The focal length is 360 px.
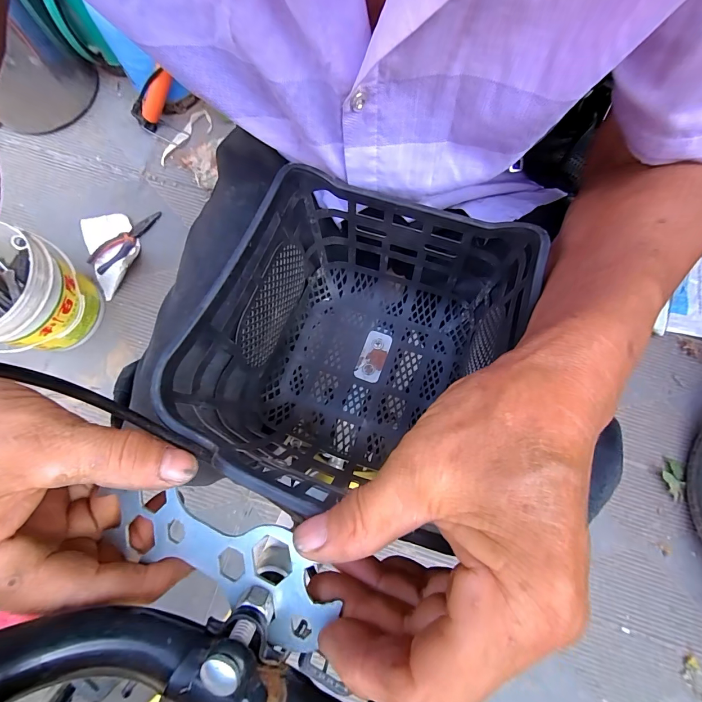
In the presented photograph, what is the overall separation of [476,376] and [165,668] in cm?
15.1

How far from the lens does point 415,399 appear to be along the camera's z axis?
0.314m

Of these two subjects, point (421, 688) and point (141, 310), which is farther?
point (141, 310)

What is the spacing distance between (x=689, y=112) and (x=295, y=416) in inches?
12.28

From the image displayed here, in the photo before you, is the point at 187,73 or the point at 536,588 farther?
the point at 187,73

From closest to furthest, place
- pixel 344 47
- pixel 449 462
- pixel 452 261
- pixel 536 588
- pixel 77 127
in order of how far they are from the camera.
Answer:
pixel 536 588 → pixel 449 462 → pixel 344 47 → pixel 452 261 → pixel 77 127

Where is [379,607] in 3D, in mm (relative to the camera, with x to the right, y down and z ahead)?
(11, 97, 135)

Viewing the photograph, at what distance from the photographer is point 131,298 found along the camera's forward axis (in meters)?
0.769

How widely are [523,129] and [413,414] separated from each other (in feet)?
0.699

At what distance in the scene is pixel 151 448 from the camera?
0.154 m

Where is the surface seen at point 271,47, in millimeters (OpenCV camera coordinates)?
(-44, -168, 198)

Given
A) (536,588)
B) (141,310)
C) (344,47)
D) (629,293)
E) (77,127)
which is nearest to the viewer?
(536,588)

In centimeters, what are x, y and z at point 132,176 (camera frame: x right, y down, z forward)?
(-51.0, -40.8, 83.6)

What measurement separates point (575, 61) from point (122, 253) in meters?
0.857

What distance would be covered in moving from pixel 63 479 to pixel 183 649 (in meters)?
0.077

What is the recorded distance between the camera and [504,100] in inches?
7.85

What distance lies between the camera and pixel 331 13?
188 millimetres

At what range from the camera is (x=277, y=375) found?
0.318 m

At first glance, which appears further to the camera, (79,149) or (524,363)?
(79,149)

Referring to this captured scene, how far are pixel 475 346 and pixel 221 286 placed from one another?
0.624 feet

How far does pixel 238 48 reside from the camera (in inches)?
8.00

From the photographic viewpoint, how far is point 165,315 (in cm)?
27.2

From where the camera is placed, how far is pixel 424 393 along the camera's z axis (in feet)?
1.033
